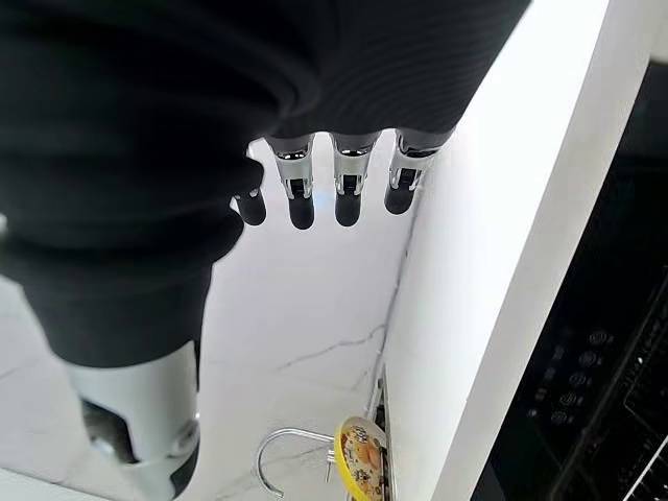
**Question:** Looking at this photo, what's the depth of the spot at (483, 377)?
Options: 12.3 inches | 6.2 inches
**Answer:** 12.3 inches

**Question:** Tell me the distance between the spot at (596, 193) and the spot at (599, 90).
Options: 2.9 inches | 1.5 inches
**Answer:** 2.9 inches

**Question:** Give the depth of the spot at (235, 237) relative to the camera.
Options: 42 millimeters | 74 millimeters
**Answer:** 74 millimeters

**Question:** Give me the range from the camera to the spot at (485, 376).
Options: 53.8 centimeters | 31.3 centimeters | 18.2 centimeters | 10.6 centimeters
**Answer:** 31.3 centimeters

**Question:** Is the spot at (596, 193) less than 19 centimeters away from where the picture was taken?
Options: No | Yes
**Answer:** No

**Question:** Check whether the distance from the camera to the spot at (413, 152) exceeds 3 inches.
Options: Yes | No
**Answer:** Yes

